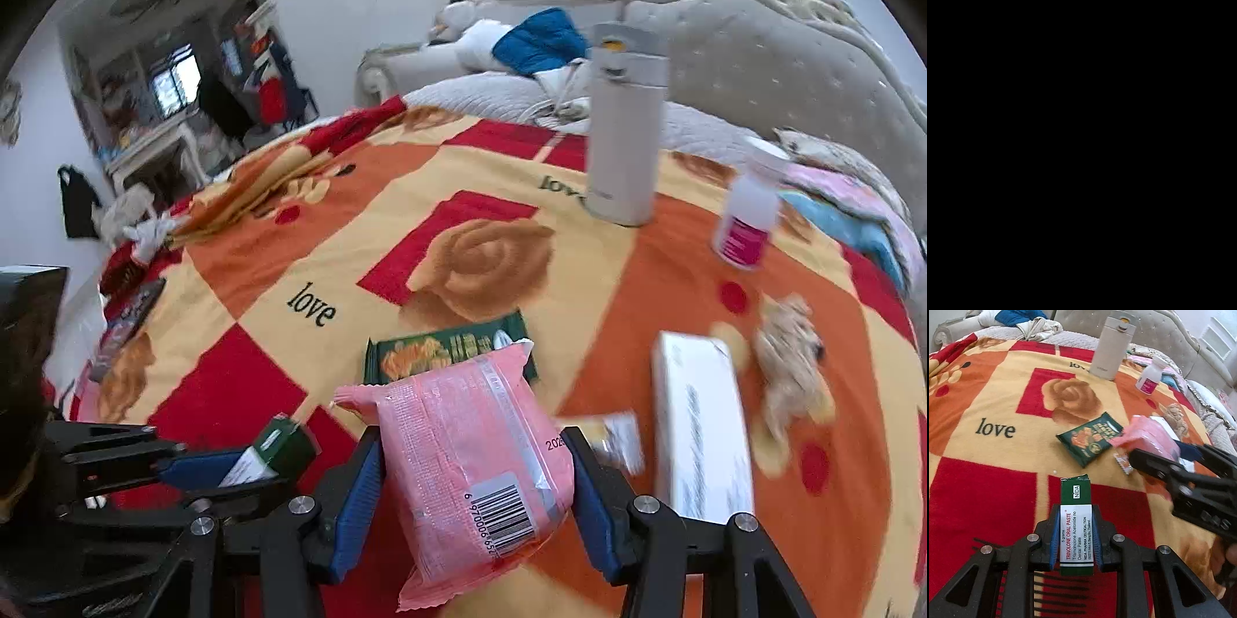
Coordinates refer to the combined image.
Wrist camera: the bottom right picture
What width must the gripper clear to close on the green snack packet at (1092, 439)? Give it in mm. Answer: 44
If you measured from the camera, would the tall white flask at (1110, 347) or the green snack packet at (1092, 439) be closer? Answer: green snack packet
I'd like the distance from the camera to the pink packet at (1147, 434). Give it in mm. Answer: 125
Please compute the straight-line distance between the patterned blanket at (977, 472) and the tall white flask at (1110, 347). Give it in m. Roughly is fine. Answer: 0.32
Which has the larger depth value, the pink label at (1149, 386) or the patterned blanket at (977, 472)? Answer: pink label
